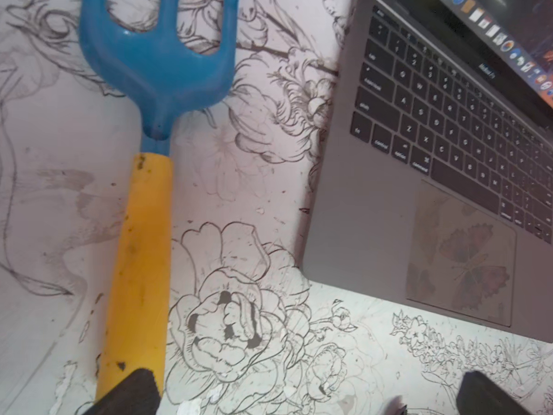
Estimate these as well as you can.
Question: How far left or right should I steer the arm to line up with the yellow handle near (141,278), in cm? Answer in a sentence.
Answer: The side offset from the fingertips to the yellow handle near (141,278) works out to 7.1 centimetres left.

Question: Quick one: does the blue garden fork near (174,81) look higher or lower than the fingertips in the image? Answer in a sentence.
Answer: In the image, the blue garden fork near (174,81) appears higher than the fingertips.

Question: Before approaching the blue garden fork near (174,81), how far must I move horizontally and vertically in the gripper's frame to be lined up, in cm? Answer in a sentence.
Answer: The alignment correction needed for the blue garden fork near (174,81) in the tool frame is 6.8 centimetres left and 7.2 centimetres up.

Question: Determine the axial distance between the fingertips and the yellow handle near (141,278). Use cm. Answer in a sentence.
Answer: In the pointing direction, the distance still to close between the jaws and the yellow handle near (141,278) is 4.3 centimetres.

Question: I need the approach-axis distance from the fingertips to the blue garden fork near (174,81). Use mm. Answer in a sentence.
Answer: To be level with the blue garden fork near (174,81), the gripper must still advance 106 millimetres.

